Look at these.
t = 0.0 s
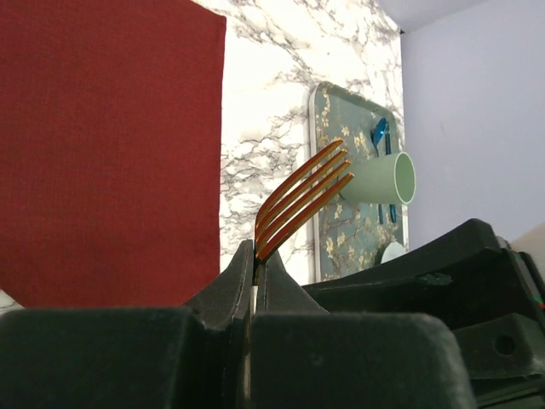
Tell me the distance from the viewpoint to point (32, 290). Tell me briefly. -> Roughly 0.248 metres from the viewpoint.
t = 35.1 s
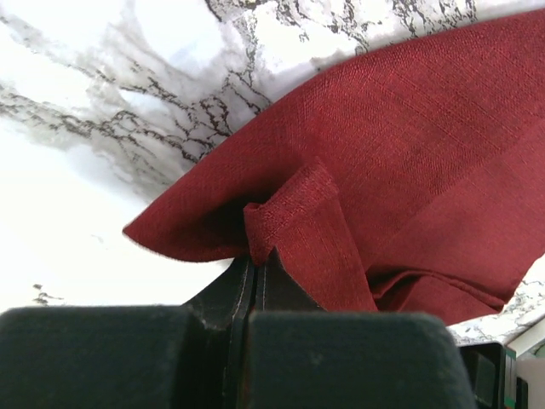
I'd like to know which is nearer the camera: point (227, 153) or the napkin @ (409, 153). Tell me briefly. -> Going with point (227, 153).
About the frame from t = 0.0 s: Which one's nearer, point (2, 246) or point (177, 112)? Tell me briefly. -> I'd say point (2, 246).
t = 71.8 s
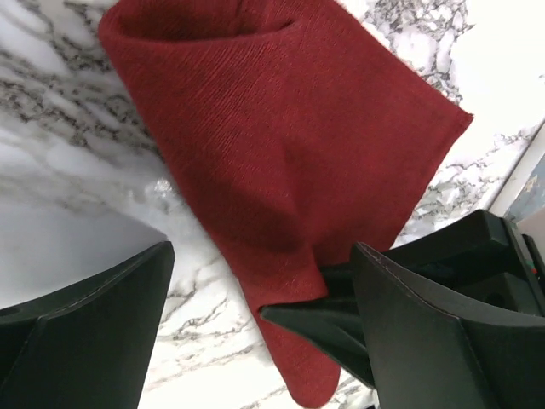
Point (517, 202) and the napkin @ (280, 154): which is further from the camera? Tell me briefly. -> Point (517, 202) sits farther back.
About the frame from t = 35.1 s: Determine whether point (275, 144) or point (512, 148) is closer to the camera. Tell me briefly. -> I'd say point (275, 144).
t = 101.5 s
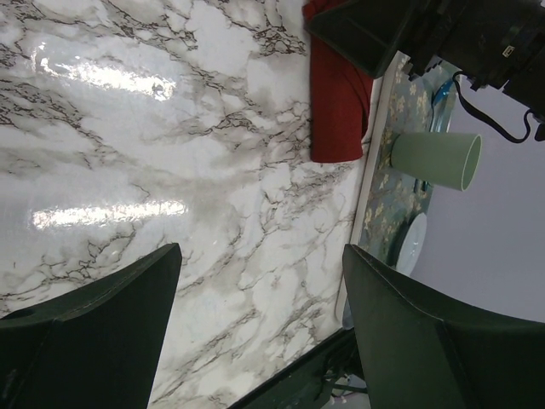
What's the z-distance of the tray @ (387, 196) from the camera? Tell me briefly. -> I'd say 0.539 metres.
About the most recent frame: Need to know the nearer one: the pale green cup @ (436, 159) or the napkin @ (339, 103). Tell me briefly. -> The napkin sits closer.
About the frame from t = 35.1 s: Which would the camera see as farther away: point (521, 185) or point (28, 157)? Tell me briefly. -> Point (521, 185) is farther.
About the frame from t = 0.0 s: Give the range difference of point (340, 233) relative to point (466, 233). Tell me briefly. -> 0.396 metres.
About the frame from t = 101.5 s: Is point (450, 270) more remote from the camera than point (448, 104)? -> yep
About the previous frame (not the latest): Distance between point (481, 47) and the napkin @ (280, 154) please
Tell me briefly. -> Best guess: 0.168 metres.
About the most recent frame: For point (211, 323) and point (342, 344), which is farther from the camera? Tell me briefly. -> Point (342, 344) is the farther one.
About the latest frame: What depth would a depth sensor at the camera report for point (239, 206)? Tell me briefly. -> Approximately 0.294 metres.
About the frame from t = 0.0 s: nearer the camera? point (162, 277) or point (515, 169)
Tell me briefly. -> Pretty sure it's point (162, 277).
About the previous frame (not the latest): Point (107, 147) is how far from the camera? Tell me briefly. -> Close to 0.118 metres.
